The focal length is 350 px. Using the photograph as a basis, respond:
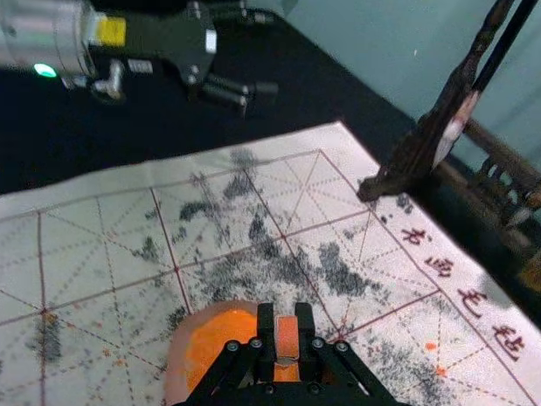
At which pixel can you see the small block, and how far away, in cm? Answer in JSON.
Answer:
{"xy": [286, 333], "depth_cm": 15.0}

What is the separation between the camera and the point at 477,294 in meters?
0.288

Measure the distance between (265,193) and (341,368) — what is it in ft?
0.762

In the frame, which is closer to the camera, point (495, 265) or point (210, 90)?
point (210, 90)

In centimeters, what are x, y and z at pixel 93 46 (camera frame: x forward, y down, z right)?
(25.7, -11.8, -13.3)

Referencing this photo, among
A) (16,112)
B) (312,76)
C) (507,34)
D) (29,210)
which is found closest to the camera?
(507,34)

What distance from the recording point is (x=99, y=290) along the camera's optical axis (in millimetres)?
263

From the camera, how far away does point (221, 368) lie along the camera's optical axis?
129 millimetres

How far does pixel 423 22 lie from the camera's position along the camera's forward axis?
16.59 inches

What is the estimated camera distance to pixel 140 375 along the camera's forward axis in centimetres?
22.7

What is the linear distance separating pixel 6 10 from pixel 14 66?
0.040 m

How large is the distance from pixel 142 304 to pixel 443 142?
277 millimetres

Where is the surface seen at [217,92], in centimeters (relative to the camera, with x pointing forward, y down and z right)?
(26.6, -8.5, -4.1)

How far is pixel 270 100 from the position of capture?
0.285 m

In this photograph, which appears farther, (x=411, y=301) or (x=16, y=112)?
(x=16, y=112)

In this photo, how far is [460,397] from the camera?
23.3cm

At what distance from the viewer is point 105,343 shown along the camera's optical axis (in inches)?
9.35

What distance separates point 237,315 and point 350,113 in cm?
32.9
